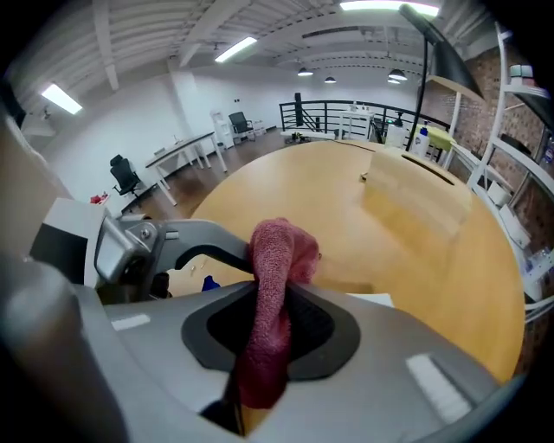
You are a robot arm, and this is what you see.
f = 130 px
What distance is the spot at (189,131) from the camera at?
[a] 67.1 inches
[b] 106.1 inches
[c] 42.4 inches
[b] 106.1 inches
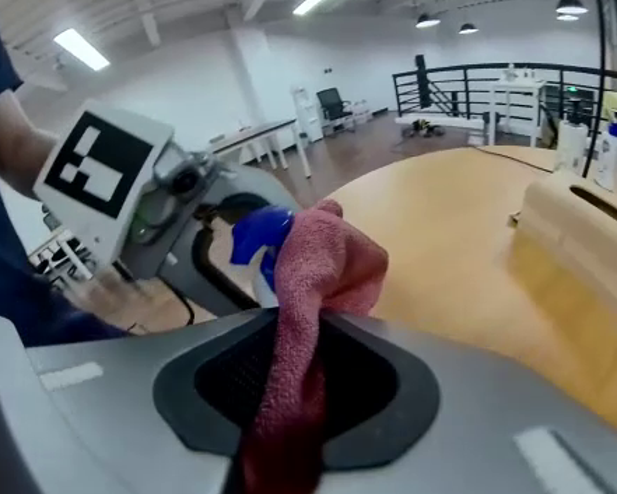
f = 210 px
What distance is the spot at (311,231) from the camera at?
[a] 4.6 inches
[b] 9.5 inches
[a] 4.6 inches
